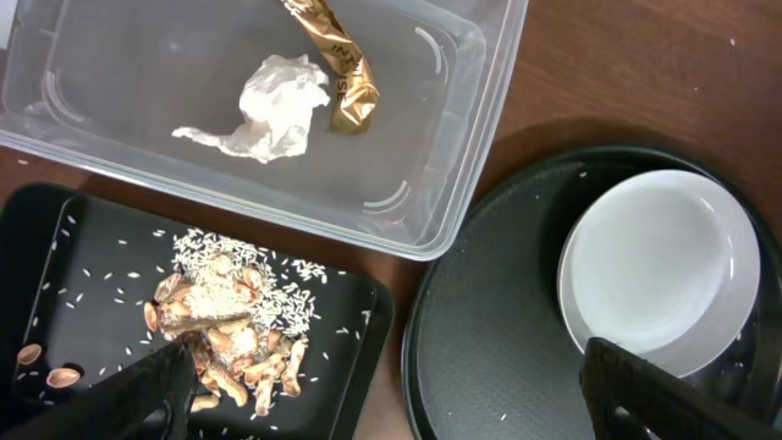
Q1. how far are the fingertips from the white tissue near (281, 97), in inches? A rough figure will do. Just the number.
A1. 8

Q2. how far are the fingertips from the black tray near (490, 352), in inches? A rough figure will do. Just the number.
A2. 11

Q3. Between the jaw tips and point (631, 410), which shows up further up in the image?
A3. the jaw tips

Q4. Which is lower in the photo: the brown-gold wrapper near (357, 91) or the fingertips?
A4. the fingertips

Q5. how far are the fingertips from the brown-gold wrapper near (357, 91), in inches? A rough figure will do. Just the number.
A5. 9

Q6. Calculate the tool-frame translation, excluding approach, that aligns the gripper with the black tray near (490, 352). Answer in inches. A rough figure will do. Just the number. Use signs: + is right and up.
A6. 3, -7

